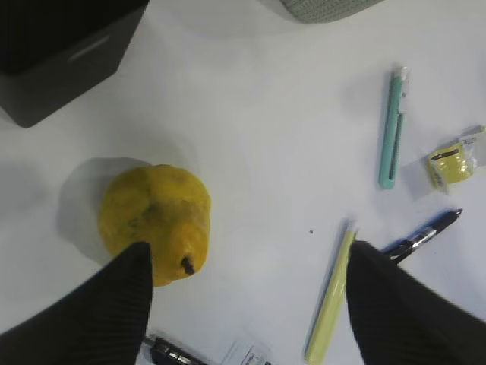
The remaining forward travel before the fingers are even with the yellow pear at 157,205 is 0.076 meters.
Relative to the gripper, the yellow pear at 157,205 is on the left.
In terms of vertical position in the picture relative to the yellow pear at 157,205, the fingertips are further down.
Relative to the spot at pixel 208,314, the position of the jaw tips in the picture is higher.
